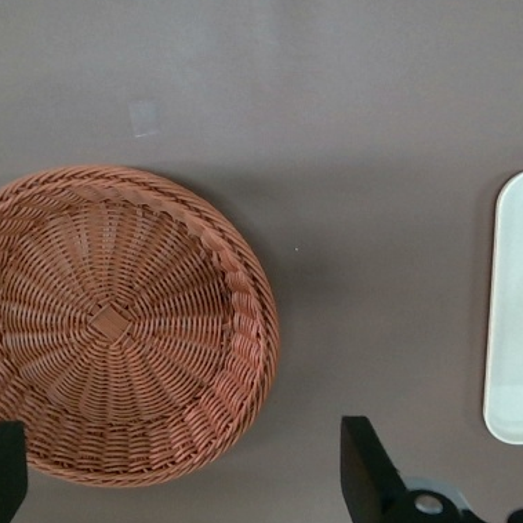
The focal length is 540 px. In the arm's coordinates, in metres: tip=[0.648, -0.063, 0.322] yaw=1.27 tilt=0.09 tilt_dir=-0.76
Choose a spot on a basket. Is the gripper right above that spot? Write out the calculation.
Basket: at (181, 472)
Going straight down, the gripper lands at: (215, 214)
Offset right in the picture: about -0.032 m
Offset up in the picture: about -0.236 m
Picture right, in the arm's axes = (cos(yaw), sin(yaw)) = (cos(1.27), sin(1.27)) = (0.296, 0.955)
Picture up, in the arm's axes = (-sin(yaw), cos(yaw)) = (-0.955, 0.296)
Move = offset right * picture right + offset up * picture up = -0.032 * (0.296, 0.955) + (-0.236) * (-0.955, 0.296) = (0.216, -0.100) m
Goal = tip + move = (0.648, -0.063) + (0.216, -0.100) = (0.864, -0.163) m
Length of the move = sqrt(0.216^2 + (-0.100)^2) = 0.238 m
Lined up (within 0.02 m)? 0.238 >= 0.02, so no
